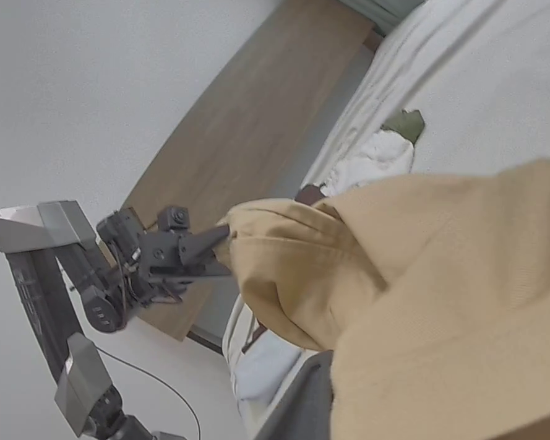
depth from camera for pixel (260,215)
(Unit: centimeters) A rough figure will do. Close to 29 centimeters.
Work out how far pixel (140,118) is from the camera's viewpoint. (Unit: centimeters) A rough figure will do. About 112 centimeters from the camera.
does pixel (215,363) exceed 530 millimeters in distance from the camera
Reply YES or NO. YES
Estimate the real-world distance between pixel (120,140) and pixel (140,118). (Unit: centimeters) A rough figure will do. roughly 11 centimeters
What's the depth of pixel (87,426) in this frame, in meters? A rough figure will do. I'd estimate 0.43 meters.
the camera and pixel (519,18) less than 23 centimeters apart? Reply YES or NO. NO
